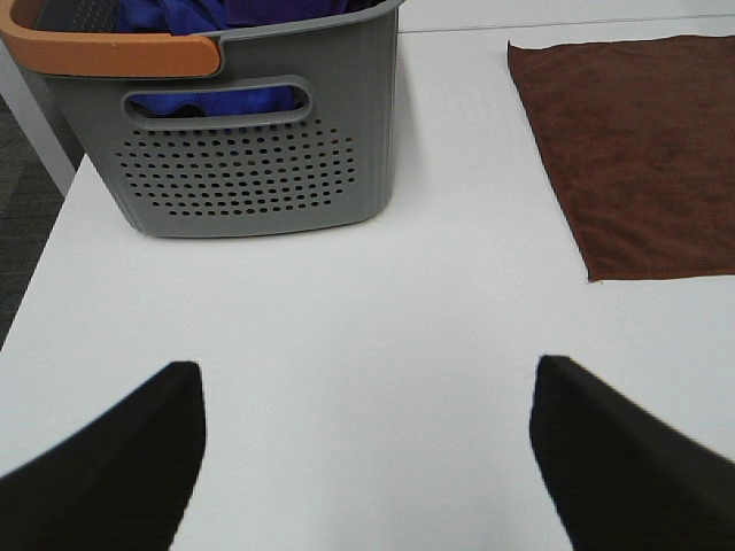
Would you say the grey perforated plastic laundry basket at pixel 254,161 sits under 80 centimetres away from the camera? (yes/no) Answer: yes
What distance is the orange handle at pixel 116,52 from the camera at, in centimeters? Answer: 32.6 centimetres
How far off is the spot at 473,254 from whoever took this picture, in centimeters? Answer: 46.5 centimetres
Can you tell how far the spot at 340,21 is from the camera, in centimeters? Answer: 32.3 centimetres
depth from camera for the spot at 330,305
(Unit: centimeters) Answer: 43.7 centimetres
